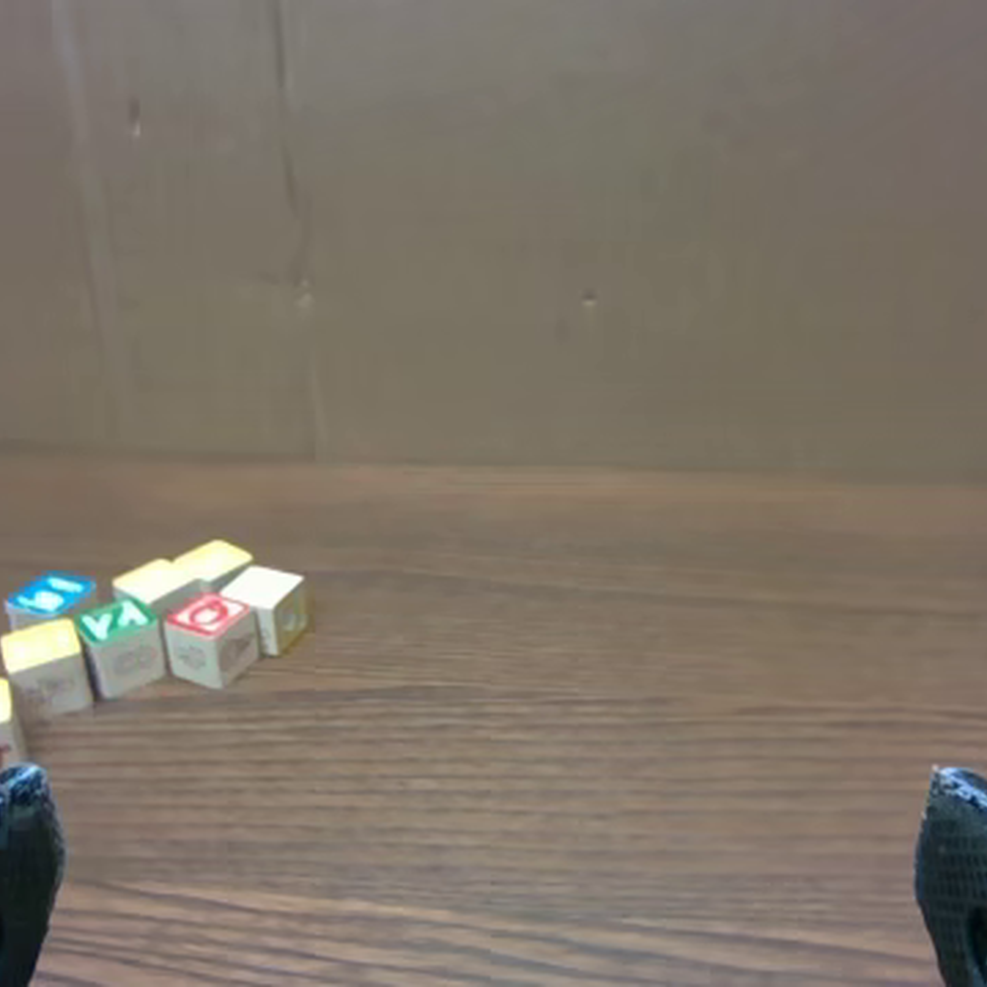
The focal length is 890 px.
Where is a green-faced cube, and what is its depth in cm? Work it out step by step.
Location: (122, 629)
Opposite edges: (110, 603), (138, 686)
Apparent size = √((138 − 110)² + (686 − 603)²) = 88 px
Real size ≈ 4.0 cm
Depth = focal length × real size ÷ apparent size = 890 × 4.0 ÷ 88 = 40.5 cm
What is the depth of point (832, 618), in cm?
46.0
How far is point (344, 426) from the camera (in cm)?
63.8
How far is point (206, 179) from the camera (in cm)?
57.5
